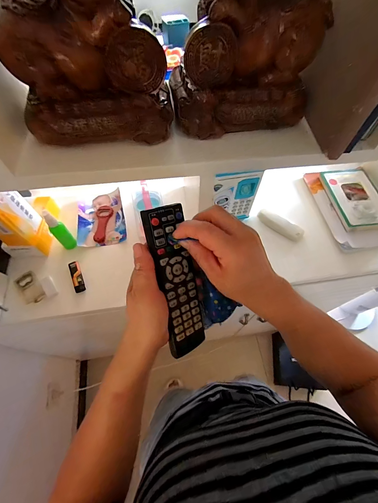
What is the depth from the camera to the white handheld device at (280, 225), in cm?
65.3
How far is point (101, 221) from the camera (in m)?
0.65
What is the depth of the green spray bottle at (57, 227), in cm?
56.0
